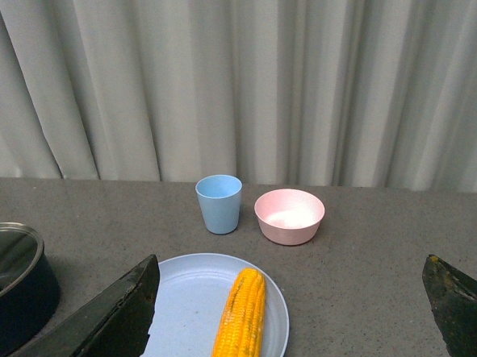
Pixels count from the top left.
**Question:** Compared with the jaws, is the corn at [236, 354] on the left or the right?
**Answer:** Confirmed: left.

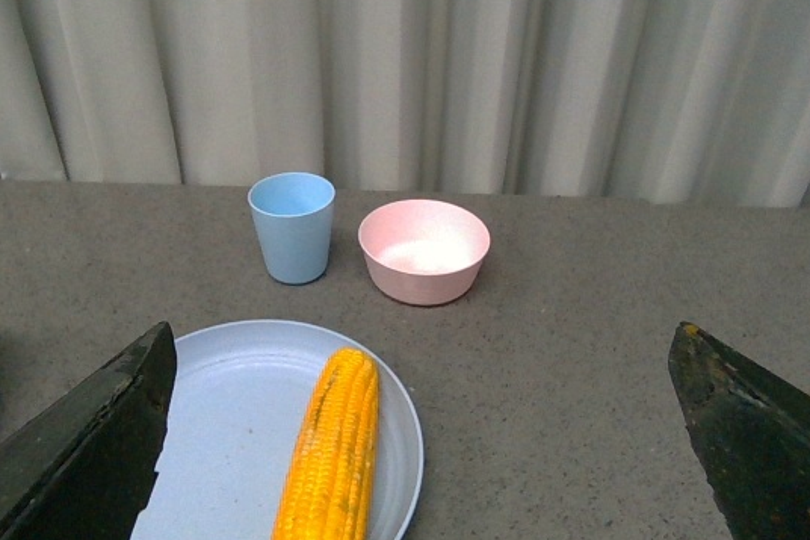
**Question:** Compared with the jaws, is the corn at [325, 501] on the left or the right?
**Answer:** Confirmed: left.

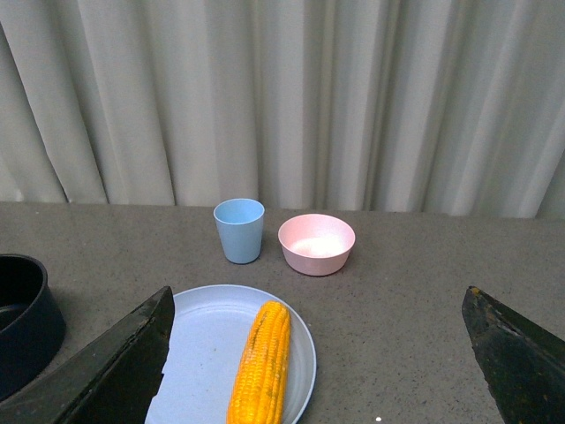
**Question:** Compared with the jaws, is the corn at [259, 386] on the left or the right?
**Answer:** Confirmed: left.

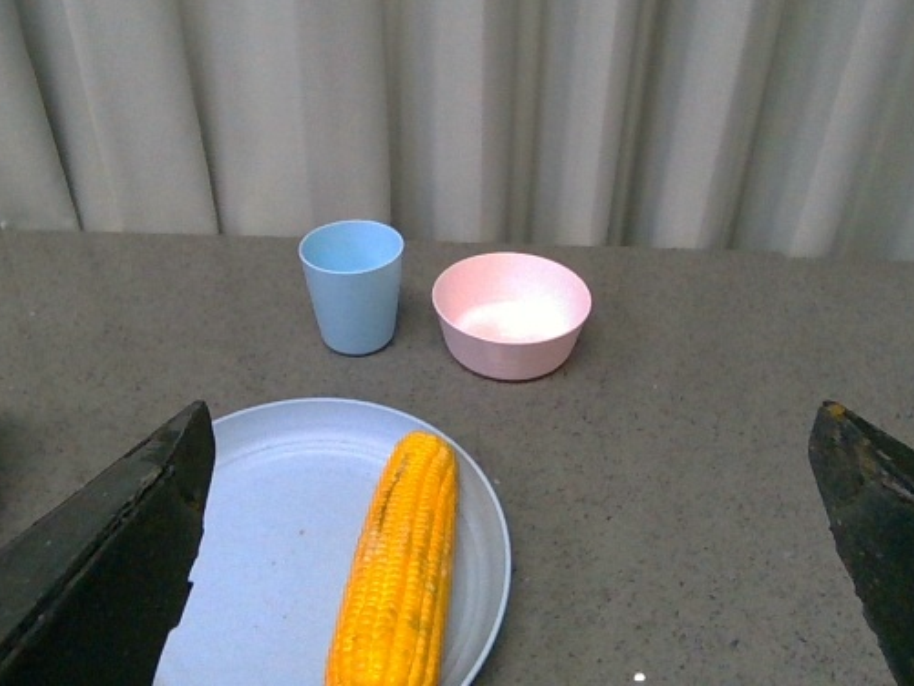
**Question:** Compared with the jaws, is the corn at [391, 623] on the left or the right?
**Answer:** Confirmed: left.

